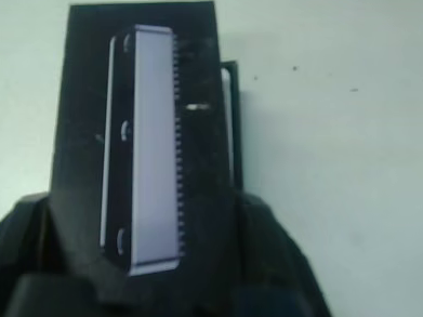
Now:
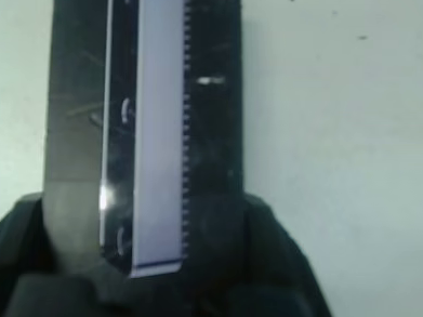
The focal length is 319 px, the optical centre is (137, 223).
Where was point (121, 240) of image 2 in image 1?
moved
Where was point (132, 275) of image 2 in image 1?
moved
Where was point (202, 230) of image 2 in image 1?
moved
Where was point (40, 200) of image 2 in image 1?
on the gripper
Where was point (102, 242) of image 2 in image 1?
moved
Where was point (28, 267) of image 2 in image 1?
on the gripper
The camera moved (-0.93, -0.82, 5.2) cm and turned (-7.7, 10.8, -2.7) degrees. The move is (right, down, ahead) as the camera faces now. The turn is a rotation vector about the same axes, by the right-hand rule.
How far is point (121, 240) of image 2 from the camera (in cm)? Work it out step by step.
In image 1: it moved, so can't triangulate
Depth by eye ~ 9.0 cm
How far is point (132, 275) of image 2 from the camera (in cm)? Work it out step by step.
In image 1: it moved, so can't triangulate
Depth by eye ~ 8.8 cm
